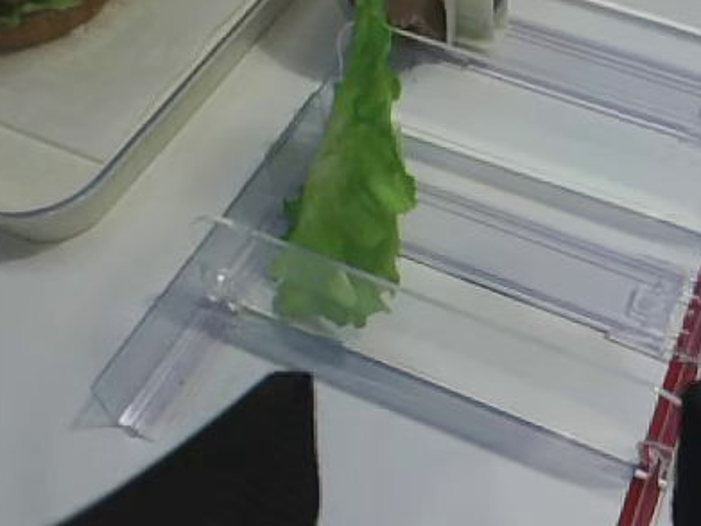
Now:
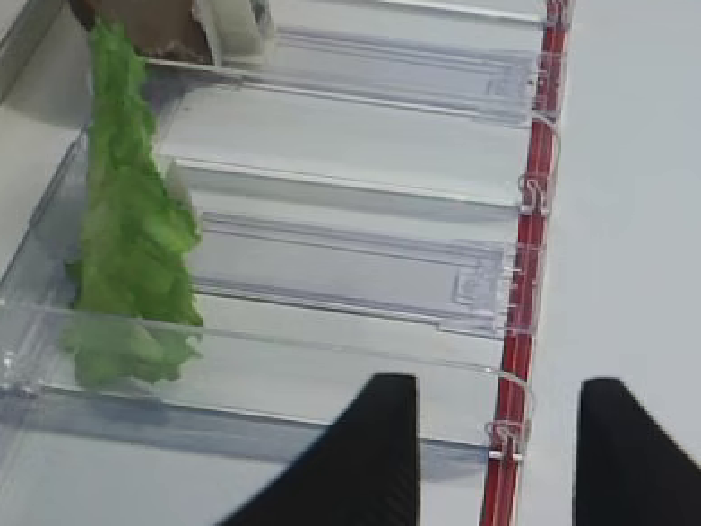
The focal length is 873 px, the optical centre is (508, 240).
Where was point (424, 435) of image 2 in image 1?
[571, 436]
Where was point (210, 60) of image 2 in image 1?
[444, 38]
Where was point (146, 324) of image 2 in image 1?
[348, 270]
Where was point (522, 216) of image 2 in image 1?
out of view
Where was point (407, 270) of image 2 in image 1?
[588, 274]
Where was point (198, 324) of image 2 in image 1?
[395, 281]
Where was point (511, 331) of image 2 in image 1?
[679, 356]
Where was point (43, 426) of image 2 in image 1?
[239, 342]
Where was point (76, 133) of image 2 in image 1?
[317, 85]
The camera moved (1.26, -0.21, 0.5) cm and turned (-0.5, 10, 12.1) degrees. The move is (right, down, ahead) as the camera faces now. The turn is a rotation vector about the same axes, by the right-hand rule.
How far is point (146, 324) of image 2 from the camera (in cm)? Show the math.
In image 1: (348, 270)
Lens distortion: small
With the camera's turn undone = (348, 270) rotated by (0.5, -10, -12.1) degrees = (195, 315)
Disparity in x = 195 - 146 = 49 px
Pixels from centre = 195 - 508 = -313 px
Depth = (focal length * move right - pixels from centre * move ahead) / disparity = (873 * 1.26 - (-313) * 0.5) / 49 = (1099.98 - (-156.5)) / 49 = 1256.48 / 49 = 25.6 cm
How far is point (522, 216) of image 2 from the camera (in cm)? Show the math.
In image 1: out of view, so can't triangulate
Depth by eye: about 35.5 cm
